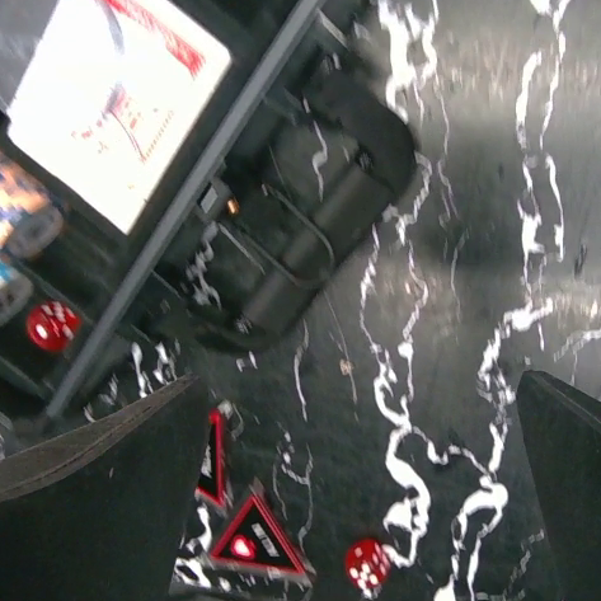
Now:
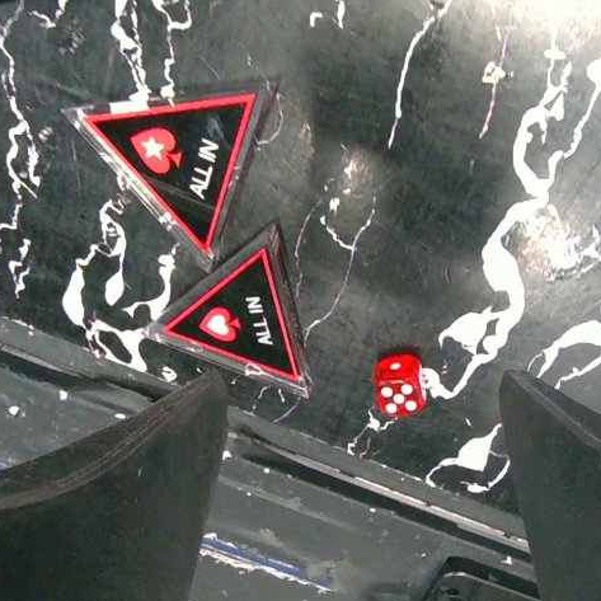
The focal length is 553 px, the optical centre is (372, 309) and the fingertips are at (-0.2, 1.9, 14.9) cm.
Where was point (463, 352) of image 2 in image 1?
[404, 530]
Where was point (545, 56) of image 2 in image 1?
[370, 349]
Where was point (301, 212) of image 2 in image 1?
[268, 467]
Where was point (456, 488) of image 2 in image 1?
out of view
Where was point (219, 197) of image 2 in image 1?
[218, 471]
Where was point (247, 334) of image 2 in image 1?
[260, 549]
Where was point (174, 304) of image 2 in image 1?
[213, 539]
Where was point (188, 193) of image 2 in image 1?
[202, 475]
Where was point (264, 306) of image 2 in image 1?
[264, 529]
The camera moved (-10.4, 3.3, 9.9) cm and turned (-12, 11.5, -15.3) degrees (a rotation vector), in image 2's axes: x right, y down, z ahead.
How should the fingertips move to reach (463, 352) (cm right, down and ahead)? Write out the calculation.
In image 1: (404, 530)
Lens distortion: small
With the camera's turn undone = (404, 530) rotated by (12, -11.5, 15.3) degrees = (252, 394)
Shift in x = 252 - 463 = -211 px
Pixels from centre = 252 - 372 = -120 px
Depth = (focal length · move right - pixels from centre · move ahead) / shift = (553 · (-10.4) - (-120) · 9.9) / (-211) = (-5751.2 - (-1188)) / (-211) = -4563.2 / (-211) = 21.6 cm
Right of the camera = (x - centre x) · depth / focal length = (463 - 372) · 21.6 / 553 = 3.6 cm
Down from the camera = (y - centre y) · depth / focal length = (352 - 309) · 21.6 / 553 = 1.7 cm
From the fingertips = (right, down, depth) - fingertips = (3.6, 1.7, 21.6) - (-0.2, 1.9, 14.9) = (3.8, -0.2, 6.7) cm
Between the fingers? no
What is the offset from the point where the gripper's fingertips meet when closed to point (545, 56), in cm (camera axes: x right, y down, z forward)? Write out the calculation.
In image 1: (370, 349)
Lens distortion: small
With the camera's turn undone = (370, 349) rotated by (12, -11.5, 15.3) degrees = (263, 216)
Shift in x = 263 - 545 = -282 px
Pixels from centre = 263 - 372 = -109 px
Depth = (focal length · move right - pixels from centre · move ahead) / shift = (553 · (-10.4) - (-109) · 9.9) / (-282) = (-5751.2 - (-1079.1)) / (-282) = -4672.1 / (-282) = 16.6 cm
Right of the camera ≈ 5.3 cm
Down from the camera ≈ -7.7 cm
From the fingertips = (right, down, depth) - fingertips = (5.3, -7.7, 16.6) - (-0.2, 1.9, 14.9) = (5.5, -9.6, 1.7) cm
Between the fingers? no
